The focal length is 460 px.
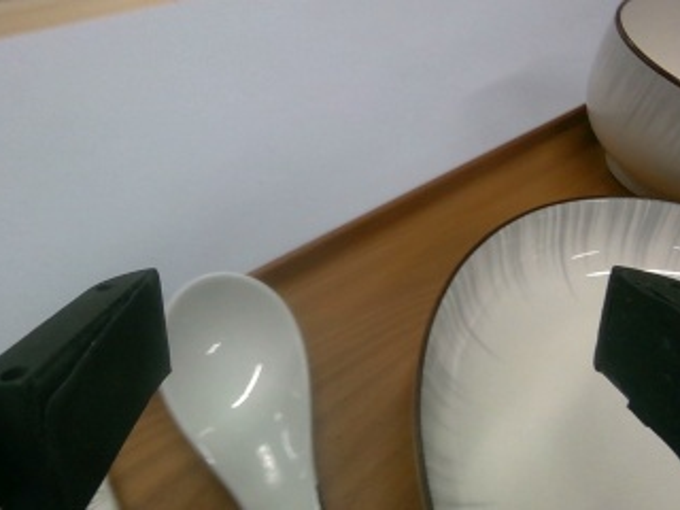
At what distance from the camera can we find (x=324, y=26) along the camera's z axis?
0.299 meters

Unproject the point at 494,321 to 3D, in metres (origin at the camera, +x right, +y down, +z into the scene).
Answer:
(0.051, 0.022, 0.154)

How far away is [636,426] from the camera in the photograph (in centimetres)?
14.8

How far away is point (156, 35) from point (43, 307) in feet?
0.606

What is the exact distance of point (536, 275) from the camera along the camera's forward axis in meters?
0.165

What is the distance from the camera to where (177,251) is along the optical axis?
0.179 meters

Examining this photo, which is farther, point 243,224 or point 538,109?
point 538,109

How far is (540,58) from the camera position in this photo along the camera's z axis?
0.304 m

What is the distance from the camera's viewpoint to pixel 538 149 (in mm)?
234

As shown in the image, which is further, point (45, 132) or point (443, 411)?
point (45, 132)

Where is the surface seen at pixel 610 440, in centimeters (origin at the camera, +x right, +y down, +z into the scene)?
(8.5, 5.8, 14.4)

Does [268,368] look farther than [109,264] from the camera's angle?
No

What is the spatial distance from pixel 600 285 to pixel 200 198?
0.534 ft

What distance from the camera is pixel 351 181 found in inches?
8.43

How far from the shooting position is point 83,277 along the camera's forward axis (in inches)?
6.59

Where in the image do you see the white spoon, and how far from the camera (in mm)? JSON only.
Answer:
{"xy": [241, 394], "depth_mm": 133}

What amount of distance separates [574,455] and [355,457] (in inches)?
2.63

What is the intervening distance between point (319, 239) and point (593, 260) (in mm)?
103
